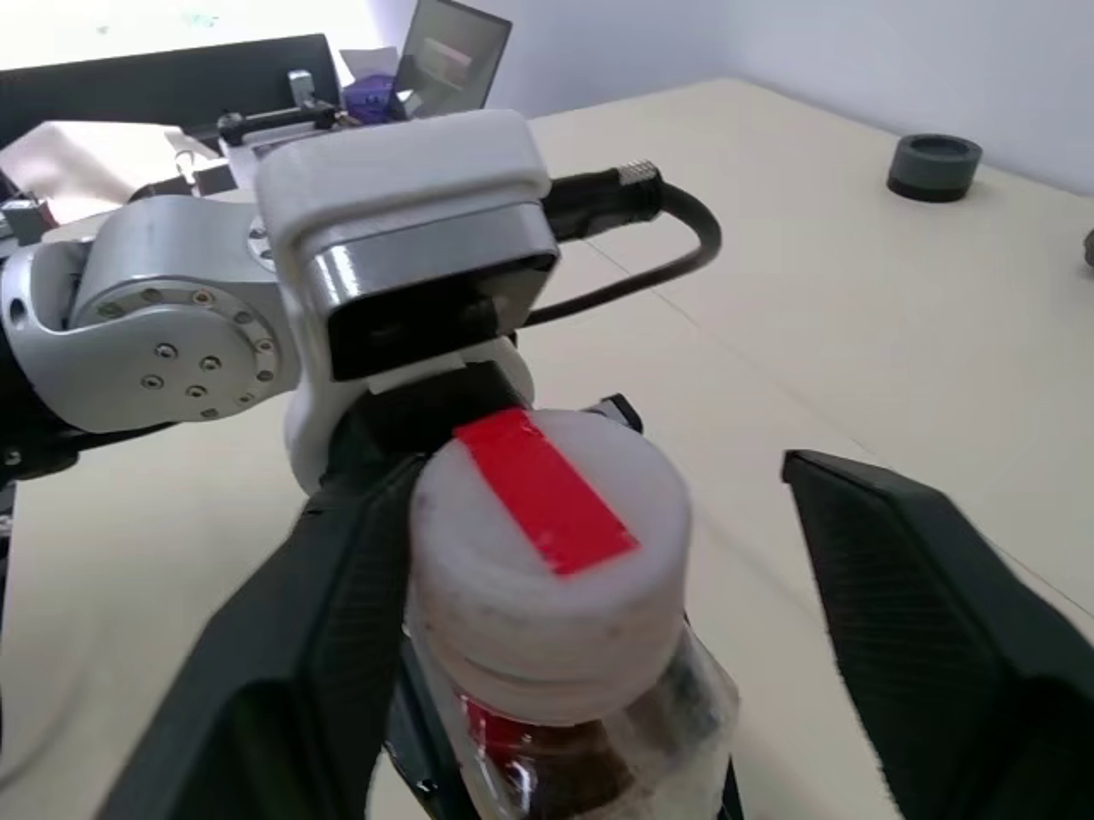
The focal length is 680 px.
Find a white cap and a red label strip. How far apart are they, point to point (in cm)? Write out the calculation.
White cap: at (549, 648), depth ≈ 8.0 cm
Red label strip: at (568, 521), depth ≈ 8.6 cm
Offset in the image plane ≈ 1.4 cm
Depth offset = 8.6 − 8.0 = 0.6 cm
Straight-line distance = √(offset in the image plane² + depth offset²) = √(1.4² + 0.6²) = 1.5 cm
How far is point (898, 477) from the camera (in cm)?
8.5
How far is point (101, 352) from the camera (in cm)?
17.8
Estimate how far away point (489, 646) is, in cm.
8.3
